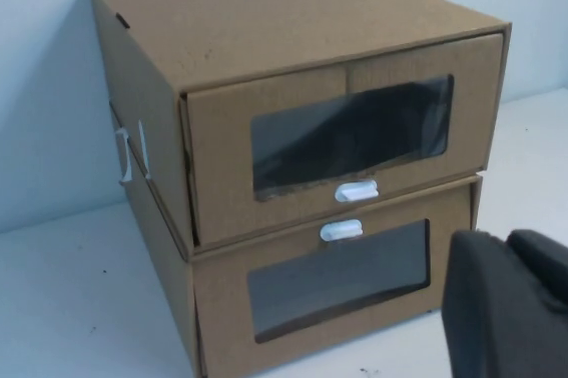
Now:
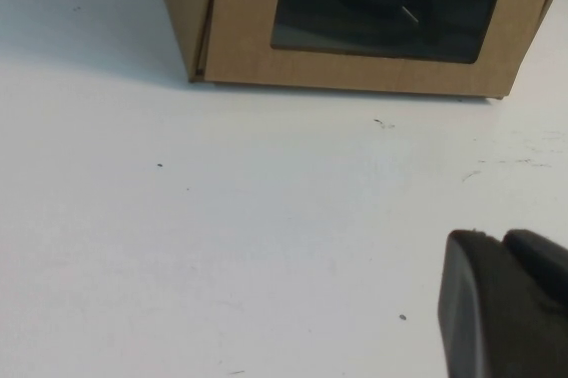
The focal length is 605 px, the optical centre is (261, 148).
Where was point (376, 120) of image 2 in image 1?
[361, 369]
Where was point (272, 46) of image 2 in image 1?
[258, 341]
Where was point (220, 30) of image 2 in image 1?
[212, 346]
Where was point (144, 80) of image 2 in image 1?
out of view
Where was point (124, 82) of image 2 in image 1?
out of view
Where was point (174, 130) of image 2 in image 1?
out of view
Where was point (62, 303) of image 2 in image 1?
out of view
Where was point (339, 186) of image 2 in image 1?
out of view
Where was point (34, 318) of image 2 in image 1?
out of view
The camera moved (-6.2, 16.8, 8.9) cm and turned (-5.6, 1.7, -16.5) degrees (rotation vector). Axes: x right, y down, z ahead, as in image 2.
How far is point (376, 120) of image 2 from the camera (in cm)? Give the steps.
Same point in image 1: (361, 369)
Lens distortion: small
Corrected for the turn = (361, 369) rotated by (5.6, -1.7, 16.5) degrees = (284, 320)
Disparity in y = 320 - 120 = 200 px
Pixels from centre = 320 - 148 = 172 px
Depth = (focal length * move down - pixels from centre * move ahead) / disparity = (605 * 16.8 - 172 * 8.9) / 200 = (10164 - 1530.8) / 200 = 8633.2 / 200 = 43.2 cm
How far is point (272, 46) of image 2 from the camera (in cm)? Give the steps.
Same point in image 1: (258, 341)
Lens distortion: small
Corrected for the turn = (258, 341) rotated by (5.6, -1.7, 16.5) degrees = (195, 268)
Disparity in y = 268 - 46 = 222 px
Pixels from centre = 268 - 148 = 120 px
Depth = (focal length * move down - pixels from centre * move ahead) / disparity = (605 * 16.8 - 120 * 8.9) / 222 = (10164 - 1068) / 222 = 9096 / 222 = 41.0 cm
